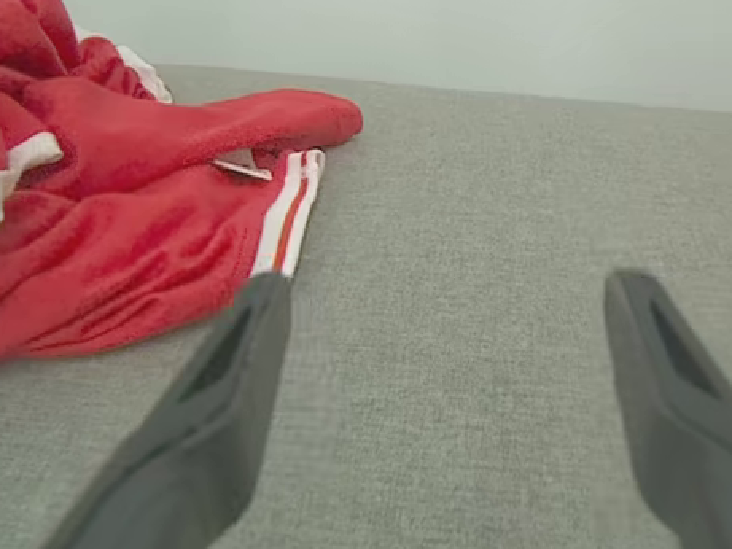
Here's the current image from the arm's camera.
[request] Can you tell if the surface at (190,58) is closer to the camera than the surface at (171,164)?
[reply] nope
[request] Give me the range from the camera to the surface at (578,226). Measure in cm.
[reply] 30.8 cm
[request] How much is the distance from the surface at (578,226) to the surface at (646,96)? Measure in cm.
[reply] 35.0 cm
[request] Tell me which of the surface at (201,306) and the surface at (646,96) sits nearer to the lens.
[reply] the surface at (201,306)
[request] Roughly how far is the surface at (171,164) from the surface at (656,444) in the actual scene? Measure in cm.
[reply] 24.8 cm
